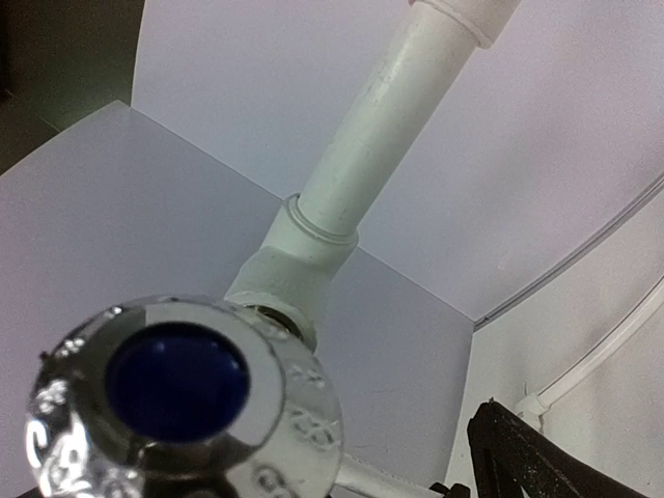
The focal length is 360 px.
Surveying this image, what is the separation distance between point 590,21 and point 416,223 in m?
0.448

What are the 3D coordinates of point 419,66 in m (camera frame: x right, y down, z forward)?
(0.030, -0.058, 0.100)

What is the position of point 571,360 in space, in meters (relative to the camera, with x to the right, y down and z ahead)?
(0.338, 0.152, 0.394)

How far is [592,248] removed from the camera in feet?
1.564

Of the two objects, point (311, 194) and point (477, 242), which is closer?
point (311, 194)

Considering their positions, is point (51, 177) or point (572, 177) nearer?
point (572, 177)

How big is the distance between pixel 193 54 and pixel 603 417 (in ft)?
2.737

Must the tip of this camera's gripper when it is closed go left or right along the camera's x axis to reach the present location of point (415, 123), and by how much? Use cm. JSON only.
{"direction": "right", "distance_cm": 2.8}

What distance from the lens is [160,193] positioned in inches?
23.95

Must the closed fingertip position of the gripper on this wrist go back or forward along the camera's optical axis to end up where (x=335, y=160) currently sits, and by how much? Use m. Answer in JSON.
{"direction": "forward", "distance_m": 0.030}

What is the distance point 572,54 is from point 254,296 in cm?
50.3

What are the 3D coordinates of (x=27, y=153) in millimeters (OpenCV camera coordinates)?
(-997, -325, 881)

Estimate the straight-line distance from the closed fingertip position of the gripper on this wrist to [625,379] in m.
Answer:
0.405

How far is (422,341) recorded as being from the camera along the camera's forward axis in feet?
2.135

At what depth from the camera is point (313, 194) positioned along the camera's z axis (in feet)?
0.431

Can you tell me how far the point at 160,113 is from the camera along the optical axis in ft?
2.257

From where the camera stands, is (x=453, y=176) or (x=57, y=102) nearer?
(x=453, y=176)

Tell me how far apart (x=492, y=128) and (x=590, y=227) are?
0.811ft

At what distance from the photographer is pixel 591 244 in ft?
1.583

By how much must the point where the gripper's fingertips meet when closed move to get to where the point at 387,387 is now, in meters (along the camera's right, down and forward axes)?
(0.104, 0.182, 0.474)

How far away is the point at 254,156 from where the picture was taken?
2.206 ft

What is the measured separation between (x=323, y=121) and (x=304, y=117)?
3.4cm

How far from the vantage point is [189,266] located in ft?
1.818

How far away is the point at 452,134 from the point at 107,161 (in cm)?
62.6

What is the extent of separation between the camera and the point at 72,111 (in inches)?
33.61

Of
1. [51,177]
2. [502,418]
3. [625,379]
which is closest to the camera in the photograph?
[502,418]

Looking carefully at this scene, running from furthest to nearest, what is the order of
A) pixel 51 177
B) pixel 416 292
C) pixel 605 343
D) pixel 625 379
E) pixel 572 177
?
pixel 416 292, pixel 51 177, pixel 572 177, pixel 605 343, pixel 625 379
